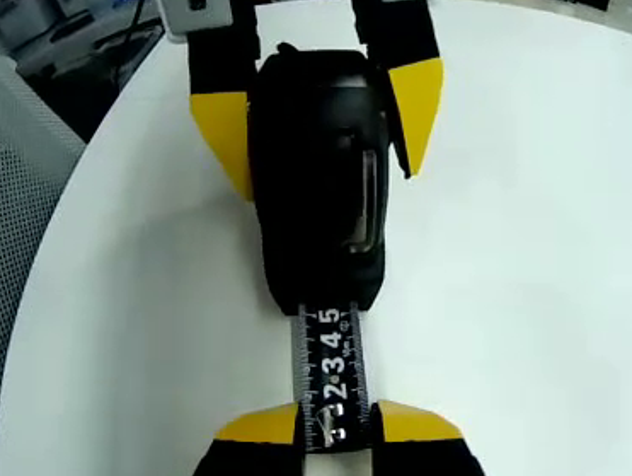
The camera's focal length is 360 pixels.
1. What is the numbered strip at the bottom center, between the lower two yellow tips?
black tape measure blade
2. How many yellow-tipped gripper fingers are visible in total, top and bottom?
There are four yellow-tipped fingers visible.
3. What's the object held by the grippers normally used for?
It's normally used for measuring lengths.
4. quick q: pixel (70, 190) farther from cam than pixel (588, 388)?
Yes
